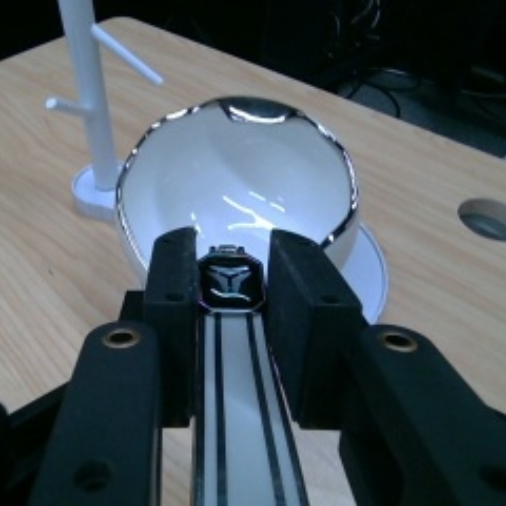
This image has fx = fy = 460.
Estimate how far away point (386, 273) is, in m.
0.30
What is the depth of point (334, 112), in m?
0.47
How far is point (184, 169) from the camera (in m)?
0.30
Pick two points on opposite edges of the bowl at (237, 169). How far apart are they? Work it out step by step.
Physical span ≈ 12.9 cm
Edges: (117, 194), (355, 176)
Apparent span = sqrt((355 - 117)^2 + (194 - 176)^2) = 239 px
